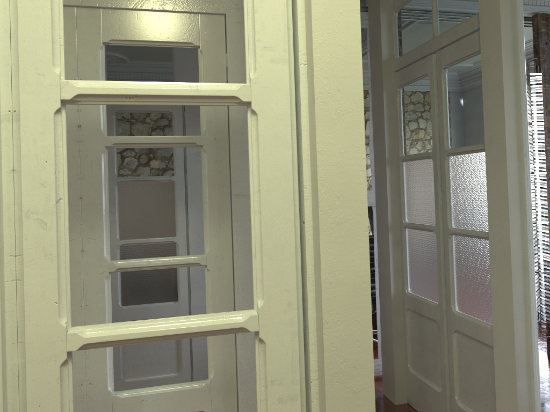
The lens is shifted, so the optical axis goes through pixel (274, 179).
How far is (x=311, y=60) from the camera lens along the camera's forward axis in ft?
2.98

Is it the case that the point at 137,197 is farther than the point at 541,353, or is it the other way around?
the point at 541,353

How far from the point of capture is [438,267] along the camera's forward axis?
2.72 meters

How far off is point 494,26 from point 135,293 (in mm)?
2577

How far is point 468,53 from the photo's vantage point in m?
2.40

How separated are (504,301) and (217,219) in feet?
4.33

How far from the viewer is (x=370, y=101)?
357 cm

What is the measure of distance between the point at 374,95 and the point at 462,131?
89 centimetres

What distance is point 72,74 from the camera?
64.4 inches

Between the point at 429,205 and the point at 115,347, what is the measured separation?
2172 millimetres

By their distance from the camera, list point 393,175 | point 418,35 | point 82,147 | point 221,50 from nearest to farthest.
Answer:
point 82,147 < point 221,50 < point 418,35 < point 393,175

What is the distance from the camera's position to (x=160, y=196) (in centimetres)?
318

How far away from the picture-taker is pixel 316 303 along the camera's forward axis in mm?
925

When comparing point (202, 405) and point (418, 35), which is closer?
point (202, 405)

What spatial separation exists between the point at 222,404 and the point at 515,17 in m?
2.00

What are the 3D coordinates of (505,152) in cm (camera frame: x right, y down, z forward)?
(99, -12, 205)

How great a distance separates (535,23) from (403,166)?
190 cm

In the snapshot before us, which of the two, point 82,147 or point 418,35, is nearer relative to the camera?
point 82,147

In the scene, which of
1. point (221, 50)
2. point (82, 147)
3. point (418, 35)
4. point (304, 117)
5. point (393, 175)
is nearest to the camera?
point (304, 117)

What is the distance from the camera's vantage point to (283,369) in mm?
909

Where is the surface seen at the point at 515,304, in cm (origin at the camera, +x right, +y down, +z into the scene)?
(103, 54, 204)

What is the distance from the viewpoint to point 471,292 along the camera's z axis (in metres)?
2.46

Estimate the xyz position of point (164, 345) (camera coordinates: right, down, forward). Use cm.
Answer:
(-73, 111, 316)
